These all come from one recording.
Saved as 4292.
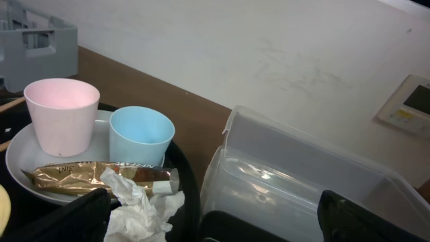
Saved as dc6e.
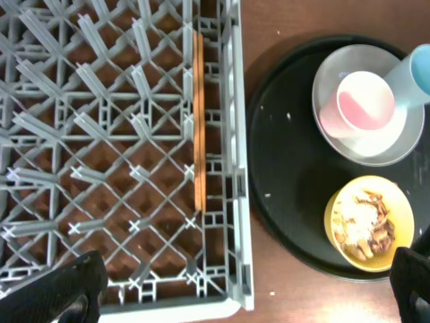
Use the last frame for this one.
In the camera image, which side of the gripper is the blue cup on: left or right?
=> Right.
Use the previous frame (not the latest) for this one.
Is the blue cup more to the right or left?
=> Left.
